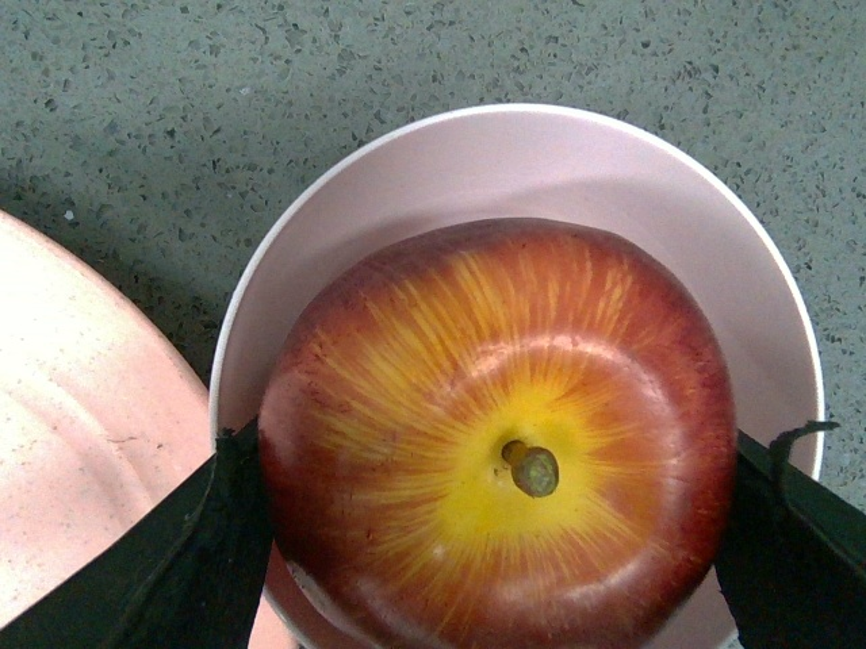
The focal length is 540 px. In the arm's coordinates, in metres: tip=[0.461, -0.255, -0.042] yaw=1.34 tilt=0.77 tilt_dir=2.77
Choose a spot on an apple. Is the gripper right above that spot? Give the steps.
Apple: at (499, 431)
Spot straight below the gripper: (486, 430)
Gap right in the image ≈ -0.007 m (as if seen from straight overhead; perspective puts the point's pixel right of the landing spot)
Gap up in the image ≈ -0.002 m
Image right, in the arm's axes = (cos(yaw), sin(yaw)) = (cos(1.34), sin(1.34)) = (0.229, 0.973)
Image up, in the arm's axes = (-sin(yaw), cos(yaw)) = (-0.973, 0.229)
Move = gap right × image right + gap up × image up = -0.007 × (0.229, 0.973) + (-0.002) × (-0.973, 0.229) = (0.000, -0.007) m
Goal = tip + move = (0.461, -0.255) + (0.000, -0.007) = (0.461, -0.262) m
Length of the move = √(0.000² + (-0.007)²) = 0.007 m
Lined up (within 0.02 m)? 0.007 < 0.02, so yes
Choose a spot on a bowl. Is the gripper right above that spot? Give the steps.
Bowl: at (541, 162)
Spot straight below the gripper: (486, 430)
Gap right in the image ≈ 0.011 m
Gap up in the image ≈ 0.055 m
Image right, in the arm's axes = (cos(yaw), sin(yaw)) = (cos(1.34), sin(1.34)) = (0.229, 0.973)
Image up, in the arm's axes = (-sin(yaw), cos(yaw)) = (-0.973, 0.229)
Move = gap right × image right + gap up × image up = 0.011 × (0.229, 0.973) + 0.055 × (-0.973, 0.229) = (-0.051, 0.023) m
Goal = tip + move = (0.461, -0.255) + (-0.051, 0.023) = (0.410, -0.232) m
Length of the move = √((-0.051)² + 0.023²) = 0.056 m
Lined up (within 0.02 m)? 0.056 ≥ 0.02, so no
